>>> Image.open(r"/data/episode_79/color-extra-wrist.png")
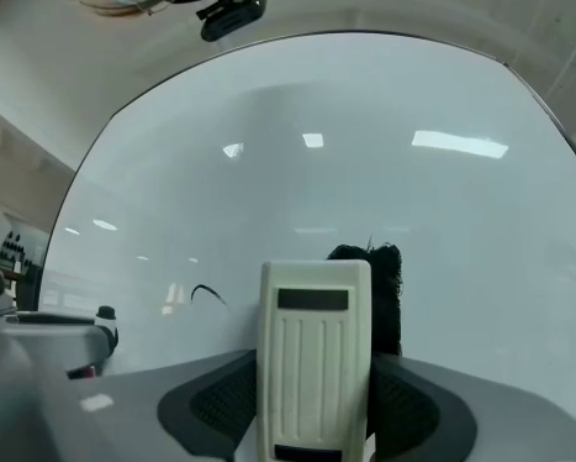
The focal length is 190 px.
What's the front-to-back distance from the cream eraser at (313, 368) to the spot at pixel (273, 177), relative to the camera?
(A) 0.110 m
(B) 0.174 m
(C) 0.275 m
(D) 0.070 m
(A) 0.110 m
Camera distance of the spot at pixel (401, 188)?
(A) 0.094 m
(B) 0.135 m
(B) 0.135 m
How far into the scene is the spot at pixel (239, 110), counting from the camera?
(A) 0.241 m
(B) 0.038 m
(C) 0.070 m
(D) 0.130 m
(A) 0.241 m
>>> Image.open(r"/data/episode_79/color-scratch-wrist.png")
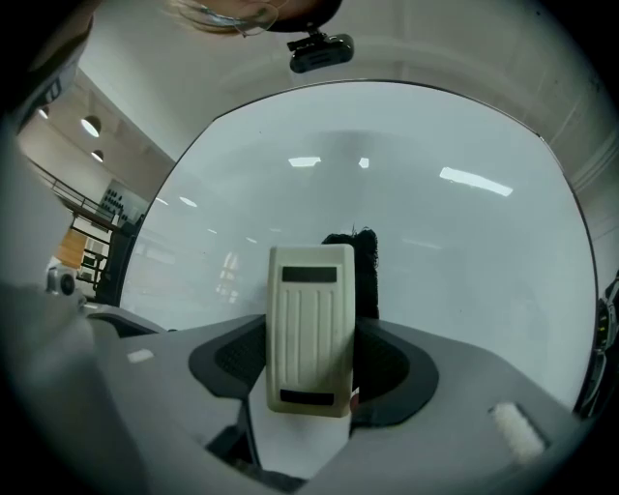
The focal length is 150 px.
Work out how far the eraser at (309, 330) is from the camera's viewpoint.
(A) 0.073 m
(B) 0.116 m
(A) 0.073 m
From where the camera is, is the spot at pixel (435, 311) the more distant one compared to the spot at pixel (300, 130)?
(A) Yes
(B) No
(B) No
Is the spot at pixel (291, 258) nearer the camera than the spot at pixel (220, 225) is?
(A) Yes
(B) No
(A) Yes
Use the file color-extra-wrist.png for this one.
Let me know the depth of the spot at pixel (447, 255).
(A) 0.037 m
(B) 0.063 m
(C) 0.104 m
(C) 0.104 m
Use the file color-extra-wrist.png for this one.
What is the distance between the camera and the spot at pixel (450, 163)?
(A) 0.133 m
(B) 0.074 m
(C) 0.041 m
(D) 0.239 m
(A) 0.133 m
